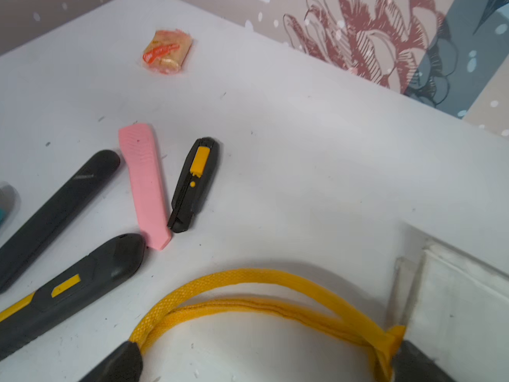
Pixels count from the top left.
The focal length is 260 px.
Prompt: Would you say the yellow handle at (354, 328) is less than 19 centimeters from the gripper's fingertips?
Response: yes

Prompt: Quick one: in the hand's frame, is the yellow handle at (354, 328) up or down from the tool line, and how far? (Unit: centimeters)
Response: down by 8.2 centimeters

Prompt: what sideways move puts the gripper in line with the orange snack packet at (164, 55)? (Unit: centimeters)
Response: left by 13.6 centimeters

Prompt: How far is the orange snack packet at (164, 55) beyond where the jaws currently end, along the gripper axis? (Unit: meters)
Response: ~0.330 meters

